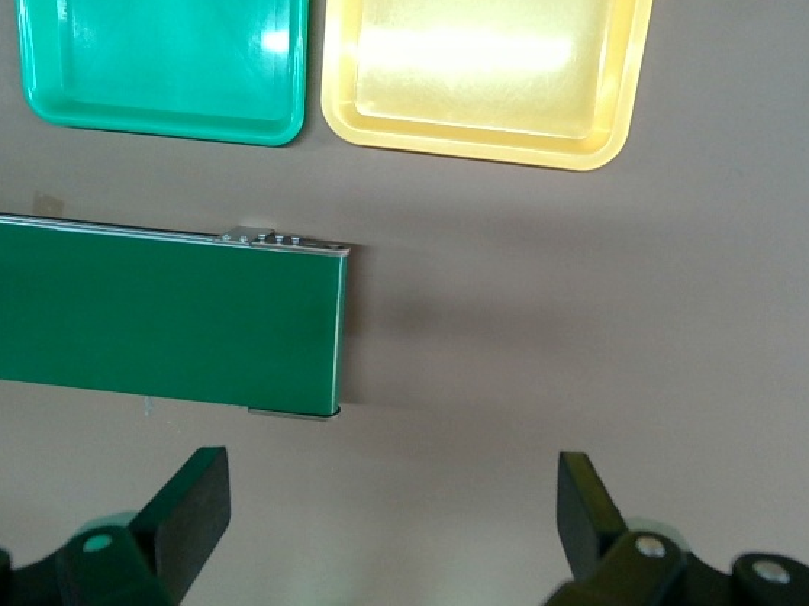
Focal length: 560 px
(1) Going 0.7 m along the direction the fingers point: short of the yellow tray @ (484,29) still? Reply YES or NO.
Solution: NO
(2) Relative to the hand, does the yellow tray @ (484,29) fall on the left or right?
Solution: right
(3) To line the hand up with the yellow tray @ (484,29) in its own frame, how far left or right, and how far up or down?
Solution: 0.057 m right; 0.222 m up
